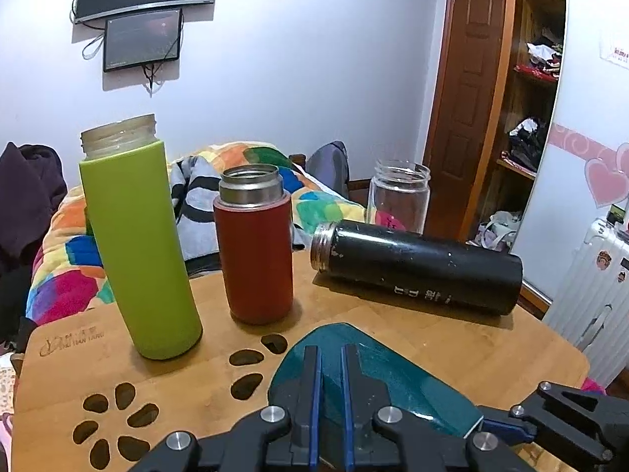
> A box must be placed so both the black flask located at <417, 266> and the red flask located at <255, 250> are to its left in the image. Which one should it sit just beside, the red flask located at <255, 250> or the black flask located at <417, 266>?
the black flask
> Seen from in front of a backlit sign showing this photo, does the red flask located at <255, 250> appear to the right or left of the tall green bottle located at <143, 254>?
right
> Suppose the frame were flipped horizontally; would the tall green bottle located at <143, 254> then be rightward of the black flask located at <417, 266>?
yes
